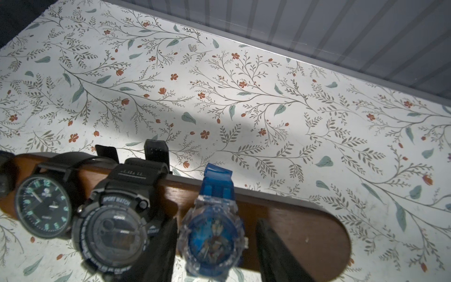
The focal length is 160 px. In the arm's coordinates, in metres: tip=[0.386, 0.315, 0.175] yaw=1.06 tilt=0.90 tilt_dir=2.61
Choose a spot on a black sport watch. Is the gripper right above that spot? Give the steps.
Black sport watch: pixel (112, 231)
Spot straight below the gripper: (219, 228)
Offset right in the picture ≈ -0.062 m
Offset up in the picture ≈ -0.002 m
Picture right, in the arm's axes = (cos(yaw), sin(yaw)) = (cos(1.06), sin(1.06)) = (0.489, 0.872)
Picture up, in the arm's axes = (-sin(yaw), cos(yaw)) = (-0.872, 0.489)
Move = offset right × picture right + offset up × picture up = -0.062 × (0.489, 0.872) + (-0.002) × (-0.872, 0.489) = (-0.029, -0.055) m
Target = tip + move = (0.386, 0.315) + (-0.029, -0.055) = (0.357, 0.260) m
Distance to move = √((-0.029)² + (-0.055)²) = 0.062 m
Lined up (within 0.02 m)? 0.062 ≥ 0.02, so no
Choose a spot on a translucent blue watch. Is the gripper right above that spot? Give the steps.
Translucent blue watch: pixel (212, 237)
Spot straight below the gripper: (219, 228)
Offset right in the picture ≈ -0.004 m
Offset up in the picture ≈ -0.002 m
Picture right, in the arm's axes = (cos(yaw), sin(yaw)) = (cos(1.06), sin(1.06)) = (0.489, 0.872)
Picture up, in the arm's axes = (-sin(yaw), cos(yaw)) = (-0.872, 0.489)
Move = offset right × picture right + offset up × picture up = -0.004 × (0.489, 0.872) + (-0.002) × (-0.872, 0.489) = (0.000, -0.004) m
Target = tip + move = (0.386, 0.315) + (0.000, -0.004) = (0.386, 0.311) m
Distance to move = √(0.000² + (-0.004)²) = 0.004 m
Lined up (within 0.02 m)? 0.004 < 0.02, so yes
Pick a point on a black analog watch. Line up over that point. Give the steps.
Black analog watch: pixel (42, 207)
Spot straight below the gripper: (219, 228)
Offset right in the picture ≈ -0.111 m
Offset up in the picture ≈ 0.010 m
Picture right, in the arm's axes = (cos(yaw), sin(yaw)) = (cos(1.06), sin(1.06)) = (0.489, 0.872)
Picture up, in the arm's axes = (-sin(yaw), cos(yaw)) = (-0.872, 0.489)
Move = offset right × picture right + offset up × picture up = -0.111 × (0.489, 0.872) + 0.010 × (-0.872, 0.489) = (-0.063, -0.092) m
Target = tip + move = (0.386, 0.315) + (-0.063, -0.092) = (0.323, 0.223) m
Distance to move = √((-0.063)² + (-0.092)²) = 0.112 m
Lined up before moving (within 0.02 m)? 0.112 ≥ 0.02, so no
